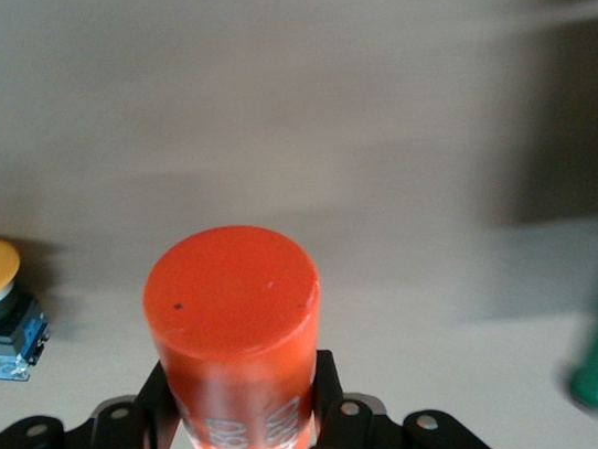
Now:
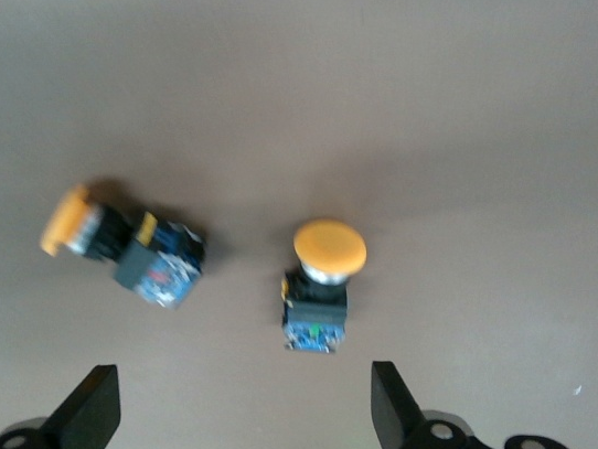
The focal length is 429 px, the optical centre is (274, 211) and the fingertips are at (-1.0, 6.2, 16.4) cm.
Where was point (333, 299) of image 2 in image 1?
out of view
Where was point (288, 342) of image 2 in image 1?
out of view
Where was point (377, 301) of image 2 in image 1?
[91, 320]
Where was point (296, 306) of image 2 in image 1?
out of view
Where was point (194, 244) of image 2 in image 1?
out of view
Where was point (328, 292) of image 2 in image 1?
out of view
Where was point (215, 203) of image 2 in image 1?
out of view
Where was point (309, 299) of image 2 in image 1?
out of view
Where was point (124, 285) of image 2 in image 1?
out of view
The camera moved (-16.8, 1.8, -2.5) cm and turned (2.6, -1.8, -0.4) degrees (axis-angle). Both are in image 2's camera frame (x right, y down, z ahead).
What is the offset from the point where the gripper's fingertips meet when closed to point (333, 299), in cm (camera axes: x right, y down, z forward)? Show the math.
Match in image 1: out of view, so can't triangulate
Estimated depth ≈ 24.0 cm
Right of the camera = (x − centre x) × depth / focal length = (333 − 274) × 24.0 / 429 = 3.3 cm
Down from the camera = (y − centre y) × depth / focal length = (299 − 211) × 24.0 / 429 = 4.9 cm
From the fingertips = (right, down, depth) − fingertips = (3.3, 4.9, 24.0) − (-1.0, 6.2, 16.4) = (4.3, -1.3, 7.6) cm
Between the fingers? no
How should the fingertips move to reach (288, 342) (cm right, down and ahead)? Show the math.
Match in image 1: out of view, so can't triangulate
Estimated depth ≈ 25.8 cm
Right of the camera = (x − centre x) × depth / focal length = (288 − 274) × 25.8 / 429 = 0.8 cm
Down from the camera = (y − centre y) × depth / focal length = (342 − 211) × 25.8 / 429 = 7.9 cm
From the fingertips = (right, down, depth) − fingertips = (0.8, 7.9, 25.8) − (-1.0, 6.2, 16.4) = (1.8, 1.7, 9.4) cm
Between the fingers? no
